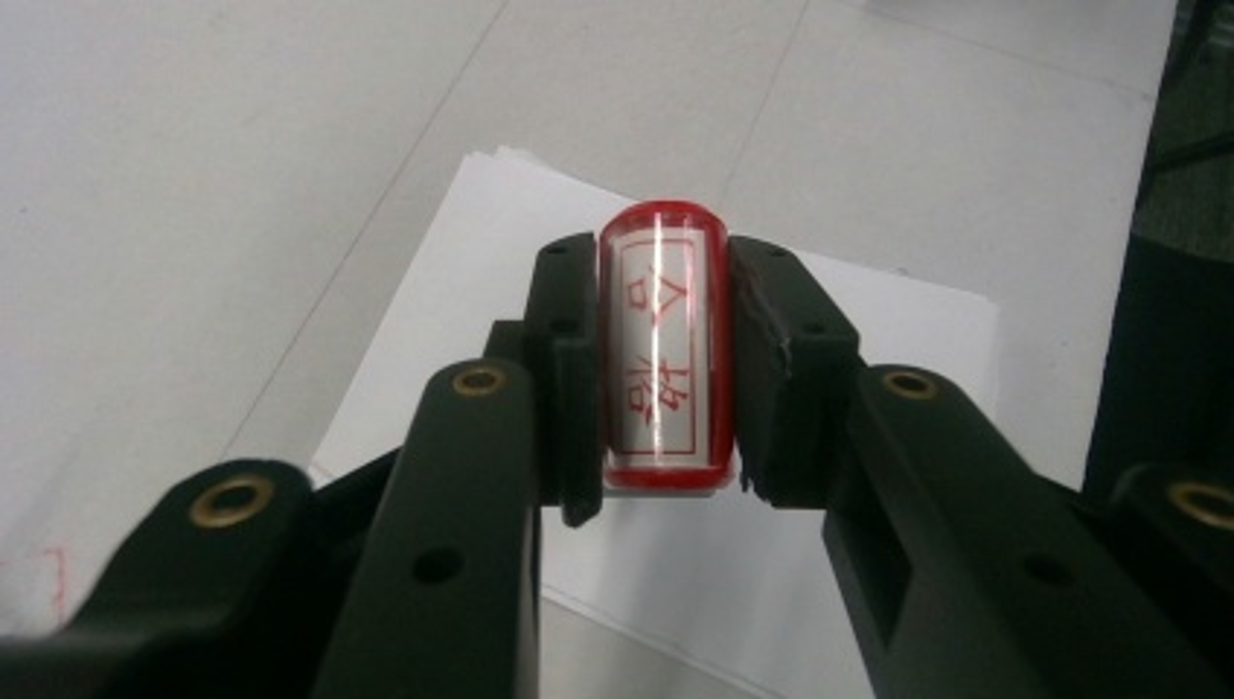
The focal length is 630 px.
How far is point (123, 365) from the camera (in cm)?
17.0
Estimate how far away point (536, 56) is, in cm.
19.9
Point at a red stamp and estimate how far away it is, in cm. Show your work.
Location: (667, 350)
Opposite edges: (665, 202), (665, 493)
Size in pixels = 493 - 202 = 291 px
Actual size ~ 4.7 cm
Depth = focal length * actual size / size in pixels = 630 * 4.7 / 291 = 10.2 cm
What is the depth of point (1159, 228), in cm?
91.7
